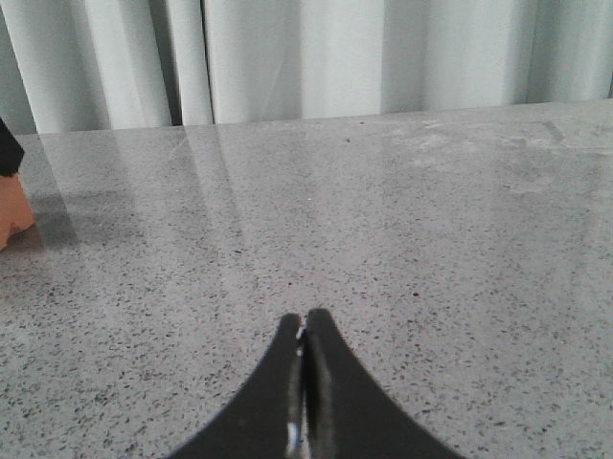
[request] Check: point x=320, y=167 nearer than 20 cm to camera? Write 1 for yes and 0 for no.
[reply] 0
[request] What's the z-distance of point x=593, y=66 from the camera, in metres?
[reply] I'd estimate 0.610 m.
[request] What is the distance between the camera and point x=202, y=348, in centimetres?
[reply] Estimated at 24.2 cm.
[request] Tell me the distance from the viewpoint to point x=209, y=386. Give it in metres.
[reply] Maybe 0.218 m.
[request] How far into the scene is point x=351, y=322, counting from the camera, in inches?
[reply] That's 9.9 in.
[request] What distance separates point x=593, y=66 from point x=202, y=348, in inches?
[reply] That's roughly 24.4 in.
